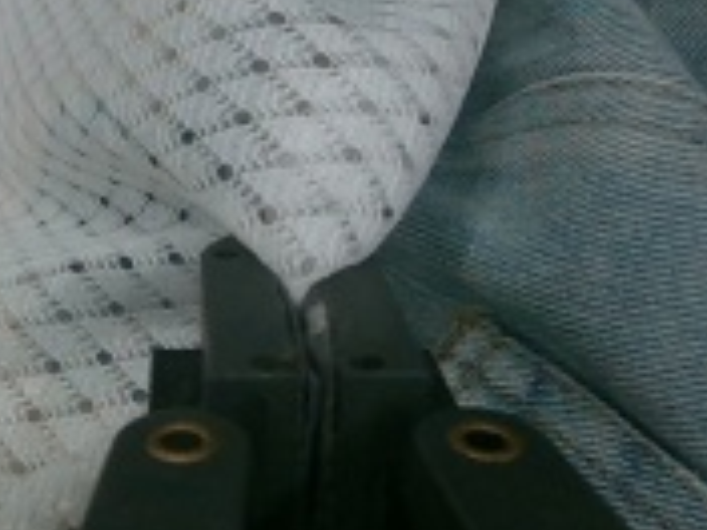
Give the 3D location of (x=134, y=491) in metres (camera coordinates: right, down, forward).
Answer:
(-0.017, 0.018, 0.067)

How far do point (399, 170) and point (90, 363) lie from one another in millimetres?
58

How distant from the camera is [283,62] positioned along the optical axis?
12.9cm

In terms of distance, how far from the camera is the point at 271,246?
11.7cm

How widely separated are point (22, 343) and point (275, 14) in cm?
7.0

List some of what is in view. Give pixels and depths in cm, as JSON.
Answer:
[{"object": "jeans", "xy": [644, 222], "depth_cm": 17.8}]

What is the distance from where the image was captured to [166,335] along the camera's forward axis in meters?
0.132

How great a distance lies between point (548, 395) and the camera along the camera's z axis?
0.576 feet

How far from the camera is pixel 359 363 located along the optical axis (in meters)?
0.087

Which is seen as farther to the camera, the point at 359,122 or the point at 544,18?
the point at 544,18

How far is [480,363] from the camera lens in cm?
17.9

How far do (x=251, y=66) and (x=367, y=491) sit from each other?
0.071 m

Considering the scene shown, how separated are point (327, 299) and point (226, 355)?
19 millimetres

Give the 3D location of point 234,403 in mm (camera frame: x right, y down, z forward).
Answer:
(-11, 13, 82)

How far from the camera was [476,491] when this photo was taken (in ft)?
0.231

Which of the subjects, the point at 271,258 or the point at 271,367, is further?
the point at 271,258

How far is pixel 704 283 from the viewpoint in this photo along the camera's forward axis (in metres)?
0.175

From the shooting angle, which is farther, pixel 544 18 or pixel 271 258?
pixel 544 18
